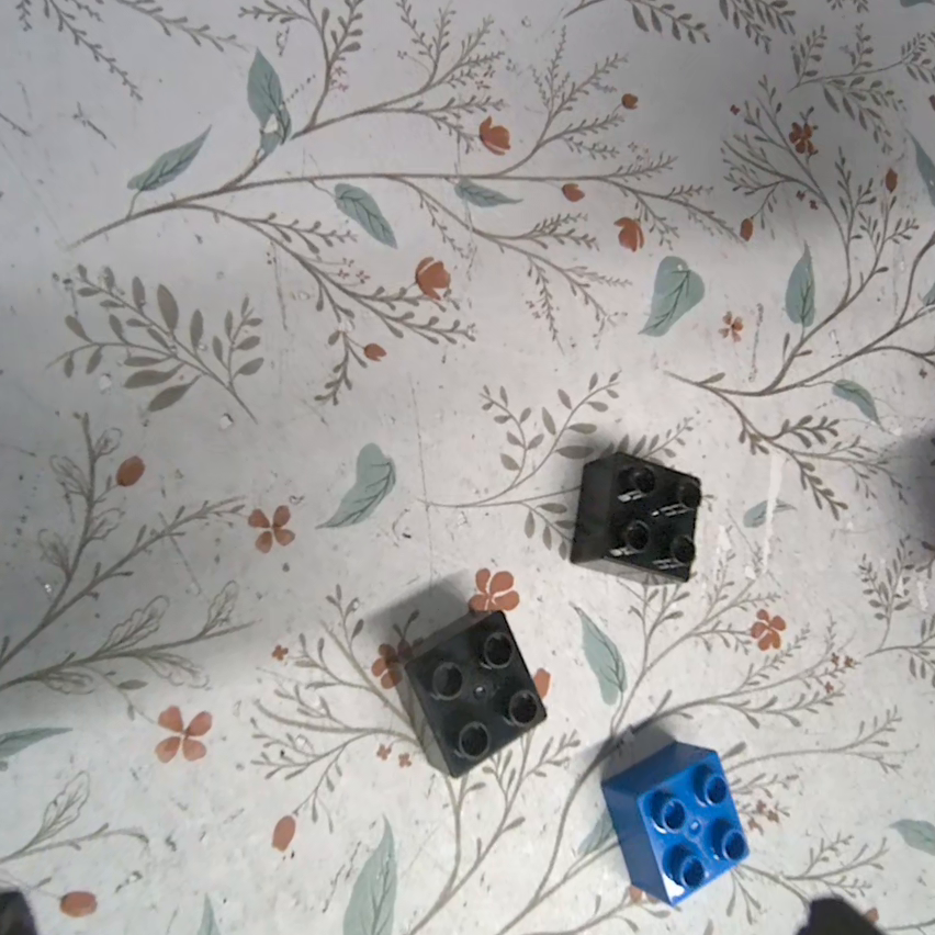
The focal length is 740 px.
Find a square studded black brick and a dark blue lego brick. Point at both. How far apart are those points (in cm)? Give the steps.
Square studded black brick: at (464, 671), depth ≈ 19.5 cm
Dark blue lego brick: at (669, 799), depth ≈ 20.9 cm
Gap across the image ≈ 6.9 cm
Depth gap = 20.9 − 19.5 = 1.4 cm
Distance = √(gap across the image² + depth gap²) = √(6.9² + 1.4²) = 7.0 cm
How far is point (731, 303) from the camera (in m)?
0.27
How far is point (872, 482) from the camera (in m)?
0.28
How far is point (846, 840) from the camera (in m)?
0.26
